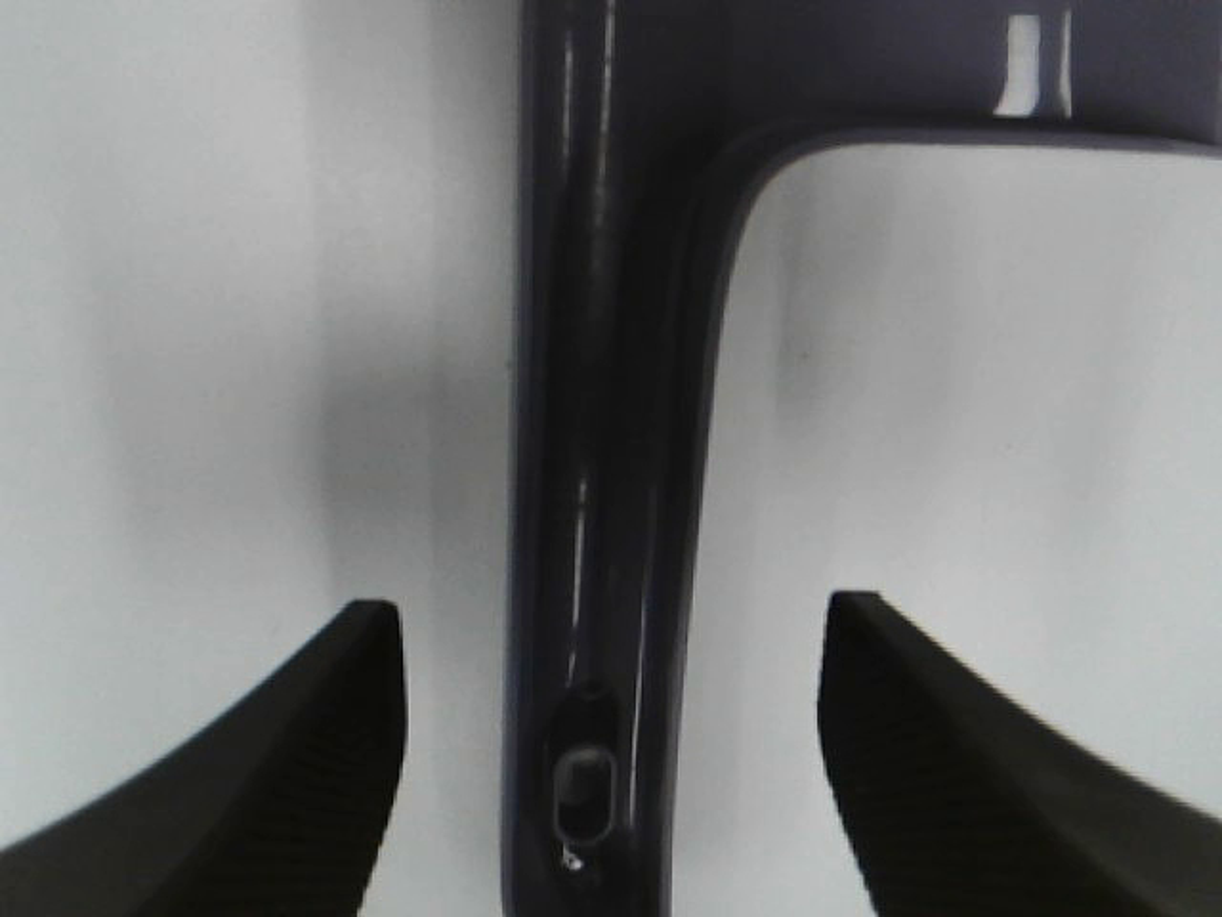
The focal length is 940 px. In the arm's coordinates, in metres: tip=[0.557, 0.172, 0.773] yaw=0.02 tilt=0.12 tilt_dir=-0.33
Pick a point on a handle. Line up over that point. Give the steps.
Handle: pixel (600, 476)
Going straight down, the gripper lands at: (573, 493)
Offset right in the picture ≈ 0.005 m
Offset up in the picture ≈ 0.003 m
Picture right, in the arm's axes = (cos(yaw), sin(yaw)) = (cos(0.02), sin(0.02)) = (1.000, 0.020)
Picture up, in the arm's axes = (-sin(yaw), cos(yaw)) = (-0.020, 1.000)
Move = offset right · picture right + offset up · picture up = 0.005 · (1.000, 0.020) + 0.003 · (-0.020, 1.000) = (0.005, 0.003) m
Goal = tip + move = (0.557, 0.172) + (0.005, 0.003) = (0.562, 0.175) m
Length of the move = √(0.005² + 0.003²) = 0.006 m
Lined up already (within 0.02 m)? 0.006 < 0.02, so yes
